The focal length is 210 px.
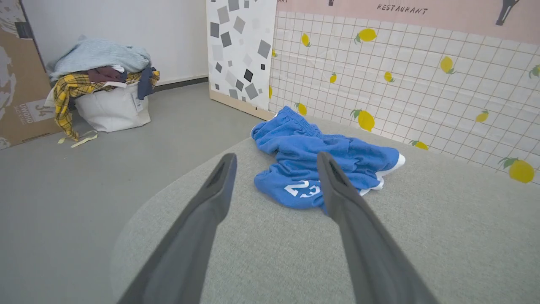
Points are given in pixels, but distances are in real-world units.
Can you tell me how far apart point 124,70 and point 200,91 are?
0.815m

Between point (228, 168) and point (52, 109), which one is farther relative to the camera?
point (52, 109)

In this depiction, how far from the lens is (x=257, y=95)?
130.2 centimetres

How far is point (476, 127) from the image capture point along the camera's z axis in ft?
2.447

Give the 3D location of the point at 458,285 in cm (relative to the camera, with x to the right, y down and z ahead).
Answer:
(19.3, 14.4, 19.6)

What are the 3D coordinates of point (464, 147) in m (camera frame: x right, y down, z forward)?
(0.778, 0.013, 0.789)

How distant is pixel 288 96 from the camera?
1.174m

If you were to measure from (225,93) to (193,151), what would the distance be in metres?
0.588

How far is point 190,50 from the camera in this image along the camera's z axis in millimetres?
1749

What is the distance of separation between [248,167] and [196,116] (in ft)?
3.748

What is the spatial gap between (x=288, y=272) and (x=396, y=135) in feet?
3.004

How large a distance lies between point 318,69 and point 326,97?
14.2cm

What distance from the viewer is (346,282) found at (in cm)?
20.0

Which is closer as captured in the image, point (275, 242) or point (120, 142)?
point (275, 242)

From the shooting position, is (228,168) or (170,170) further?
(170,170)

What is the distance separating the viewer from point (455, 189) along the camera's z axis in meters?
0.319

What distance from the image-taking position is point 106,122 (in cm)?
109.8

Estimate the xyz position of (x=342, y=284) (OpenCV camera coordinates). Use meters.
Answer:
(0.073, 0.139, 0.199)

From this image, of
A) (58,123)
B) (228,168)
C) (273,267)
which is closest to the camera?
(228,168)

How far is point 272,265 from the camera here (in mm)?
213

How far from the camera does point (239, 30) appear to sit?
3.921 feet

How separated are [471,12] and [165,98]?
1.791 m

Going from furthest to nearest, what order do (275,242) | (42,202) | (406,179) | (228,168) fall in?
(42,202) → (406,179) → (275,242) → (228,168)
